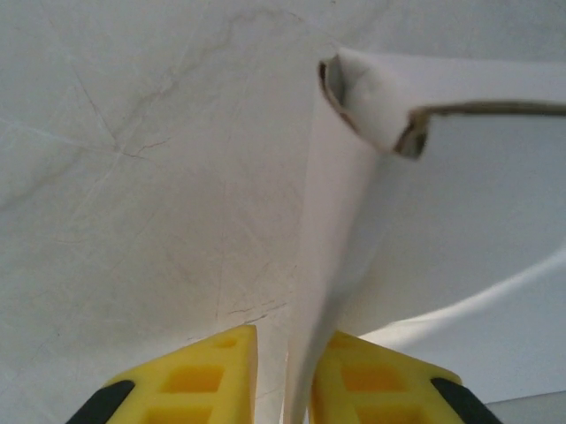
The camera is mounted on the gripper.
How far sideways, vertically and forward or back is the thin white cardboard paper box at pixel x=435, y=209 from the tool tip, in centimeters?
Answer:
right 5.9; up 1.6; forward 5.0
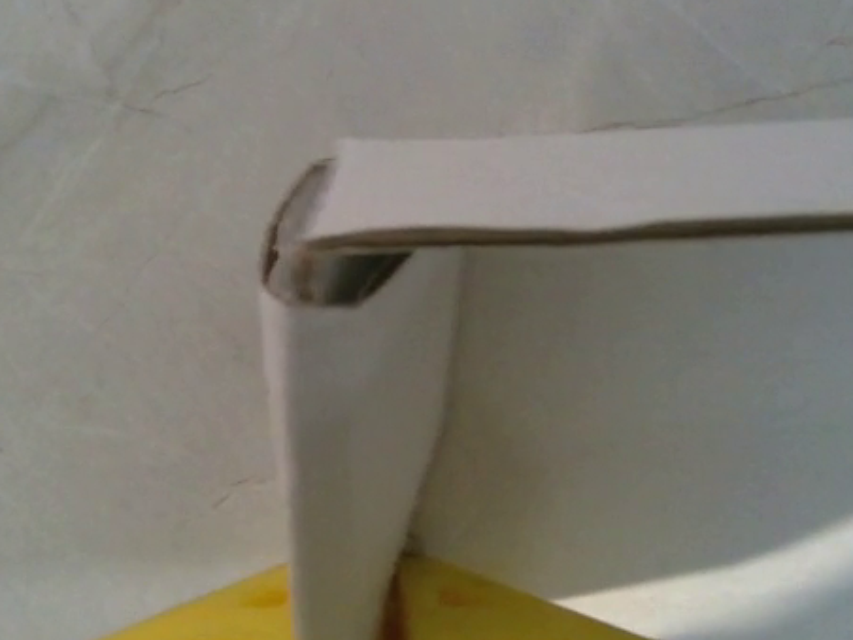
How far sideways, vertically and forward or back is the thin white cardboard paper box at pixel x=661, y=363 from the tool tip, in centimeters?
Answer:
right 4.9; up 1.3; forward 3.8
